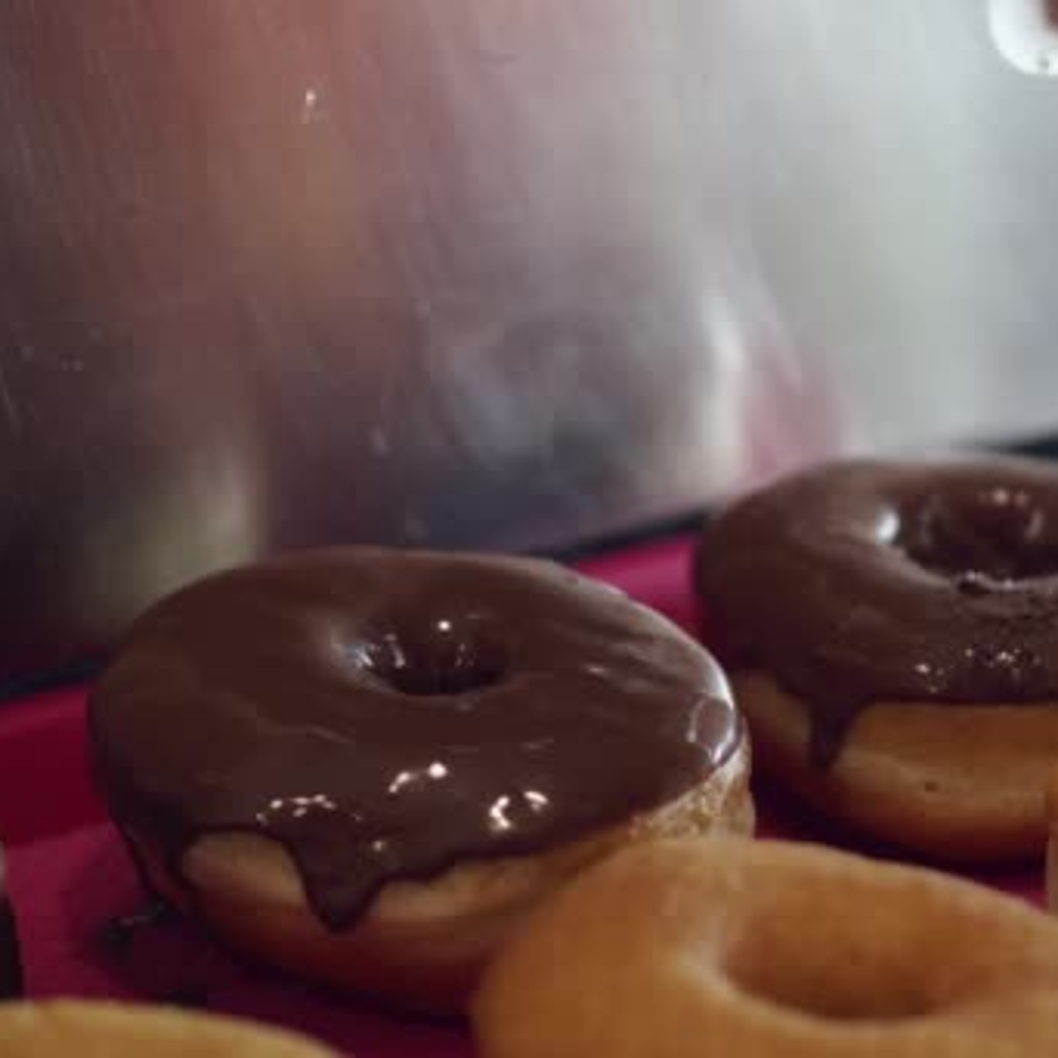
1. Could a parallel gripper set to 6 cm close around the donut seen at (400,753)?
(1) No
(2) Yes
(1) No
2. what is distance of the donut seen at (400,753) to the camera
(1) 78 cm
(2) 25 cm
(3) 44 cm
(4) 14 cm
(3) 44 cm
